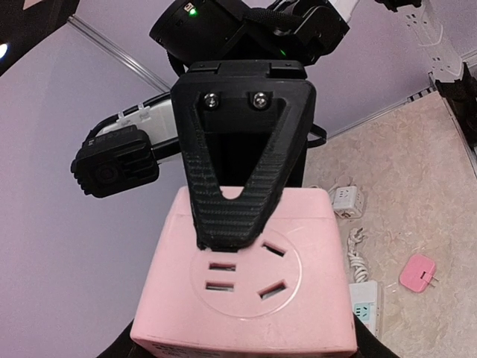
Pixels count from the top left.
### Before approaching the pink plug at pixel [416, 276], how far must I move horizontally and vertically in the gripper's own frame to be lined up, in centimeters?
right: 32.0 and down: 23.8

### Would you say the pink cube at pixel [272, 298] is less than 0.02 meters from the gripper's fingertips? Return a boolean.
False

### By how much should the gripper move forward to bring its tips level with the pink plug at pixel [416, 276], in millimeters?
201

